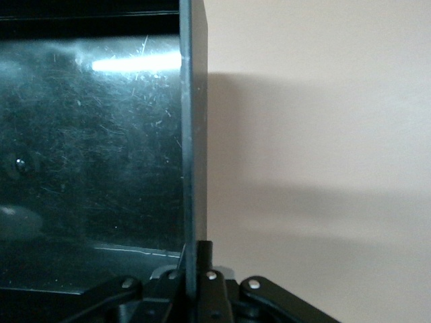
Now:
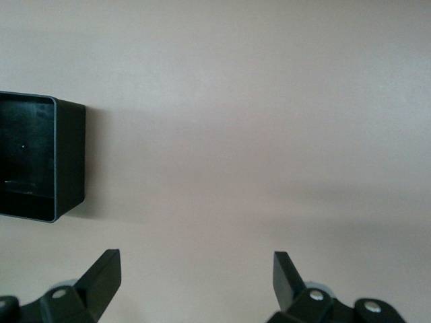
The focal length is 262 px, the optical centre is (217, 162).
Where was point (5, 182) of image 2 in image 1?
out of view
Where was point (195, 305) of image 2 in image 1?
out of view
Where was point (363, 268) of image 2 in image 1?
out of view
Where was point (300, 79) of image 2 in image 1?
out of view
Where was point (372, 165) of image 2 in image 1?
out of view
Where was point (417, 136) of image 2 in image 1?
out of view
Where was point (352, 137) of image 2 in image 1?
out of view
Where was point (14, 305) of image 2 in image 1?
on the gripper
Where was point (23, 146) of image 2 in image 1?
out of view
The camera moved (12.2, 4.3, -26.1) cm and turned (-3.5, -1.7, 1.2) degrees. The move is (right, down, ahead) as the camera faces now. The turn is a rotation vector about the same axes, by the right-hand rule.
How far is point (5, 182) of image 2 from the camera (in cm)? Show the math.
Match in image 1: out of view, so can't triangulate
Depth by eye ≈ 60.5 cm
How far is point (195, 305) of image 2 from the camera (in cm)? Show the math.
Match in image 1: out of view, so can't triangulate
Depth by eye ≈ 59.9 cm
